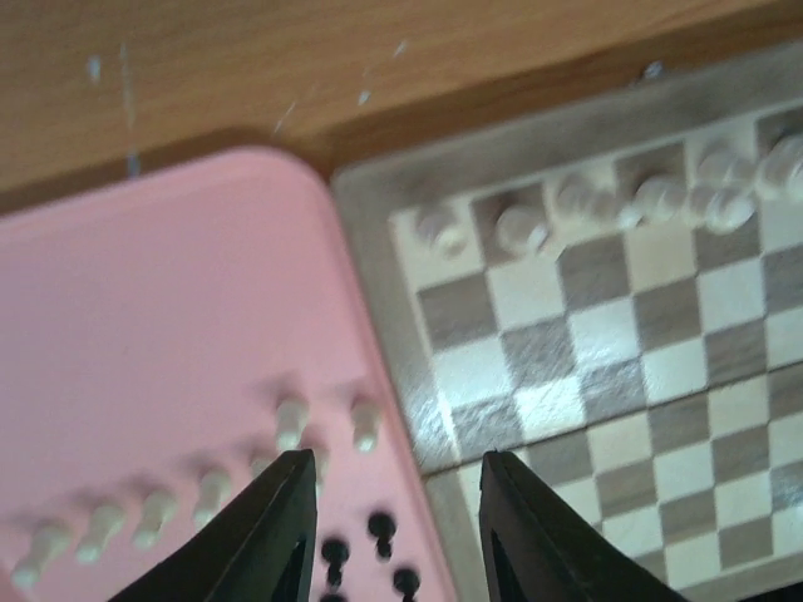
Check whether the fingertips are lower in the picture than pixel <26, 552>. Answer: no
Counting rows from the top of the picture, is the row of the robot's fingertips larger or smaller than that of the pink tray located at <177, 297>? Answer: larger
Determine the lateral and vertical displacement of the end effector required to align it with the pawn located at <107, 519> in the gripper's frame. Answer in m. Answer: left by 0.144; down by 0.125
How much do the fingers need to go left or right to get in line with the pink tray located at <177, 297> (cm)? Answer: left by 10.0
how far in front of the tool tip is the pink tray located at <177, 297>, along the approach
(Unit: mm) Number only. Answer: 127
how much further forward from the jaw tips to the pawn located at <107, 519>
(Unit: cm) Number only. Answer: 9.9
